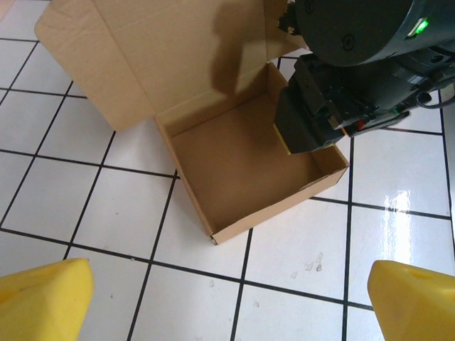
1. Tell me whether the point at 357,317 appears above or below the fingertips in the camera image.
below
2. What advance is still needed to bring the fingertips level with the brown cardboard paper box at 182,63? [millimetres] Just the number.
223
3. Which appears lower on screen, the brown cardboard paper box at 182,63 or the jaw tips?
the jaw tips
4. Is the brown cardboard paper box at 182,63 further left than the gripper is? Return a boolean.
true
